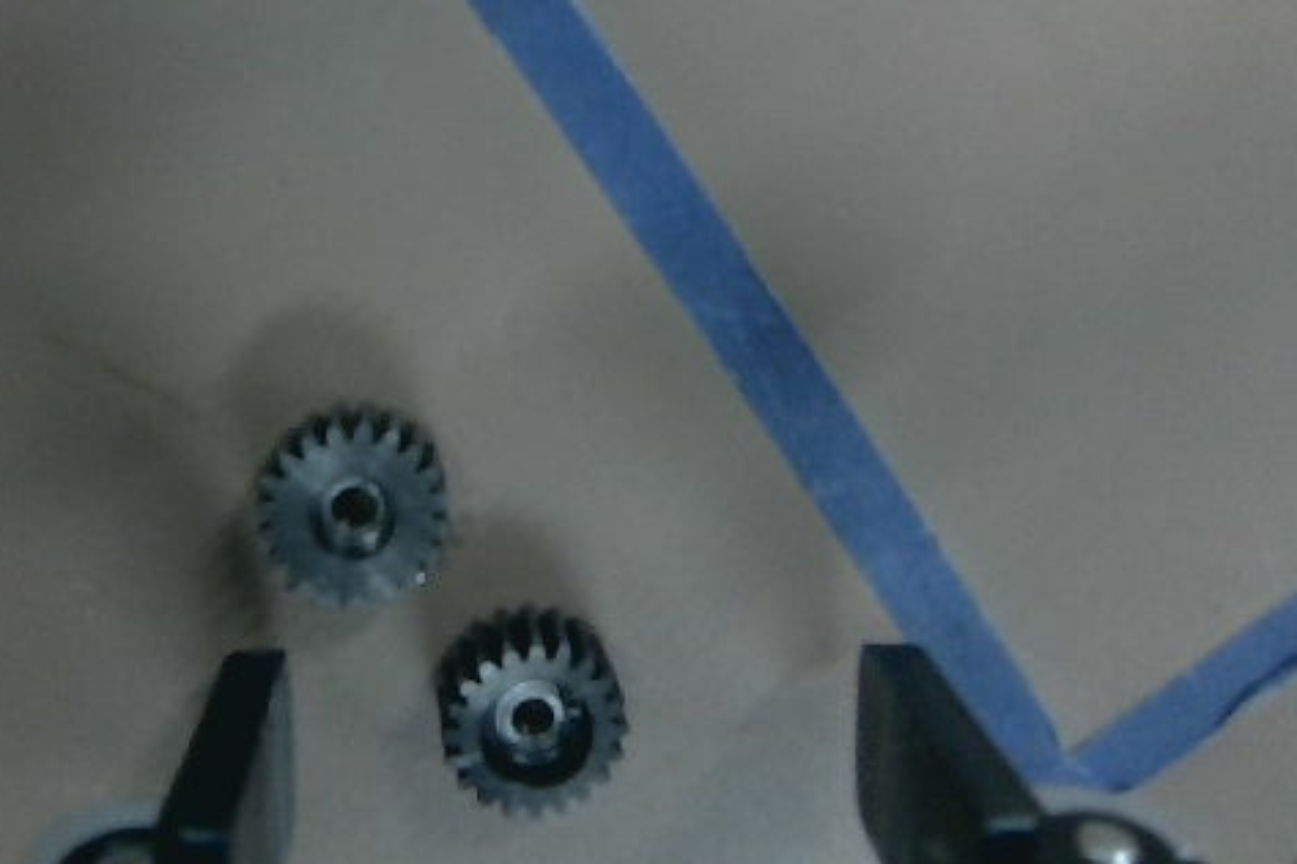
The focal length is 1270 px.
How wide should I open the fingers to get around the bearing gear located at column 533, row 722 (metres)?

Approximately 0.021 m.

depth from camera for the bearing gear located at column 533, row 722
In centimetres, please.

The depth is 15.0 cm.

